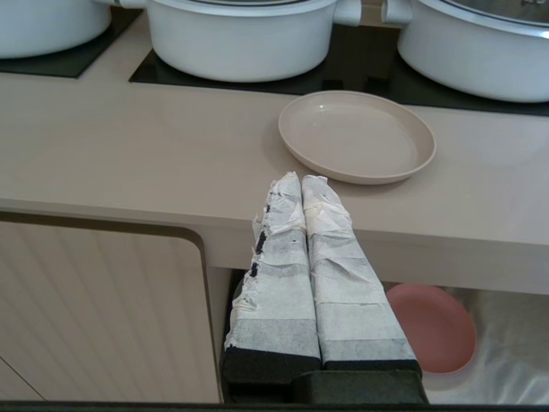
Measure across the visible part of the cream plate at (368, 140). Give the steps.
Real span ≈ 19.5 cm
Opposite edges: (279, 121), (434, 154)
Span in the image = √((434 - 279)² + (154 - 121)²) = 158 px
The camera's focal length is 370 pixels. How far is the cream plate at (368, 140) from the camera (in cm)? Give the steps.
Distance = focal length × real span / span in the image = 370 × 19.5 / 158 = 45.7 cm
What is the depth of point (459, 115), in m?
0.57
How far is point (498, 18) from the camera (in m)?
0.53
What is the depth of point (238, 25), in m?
0.52
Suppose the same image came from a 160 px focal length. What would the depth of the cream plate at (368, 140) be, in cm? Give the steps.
Distance = focal length × real span / span in the image = 160 × 19.5 / 158 = 19.7 cm
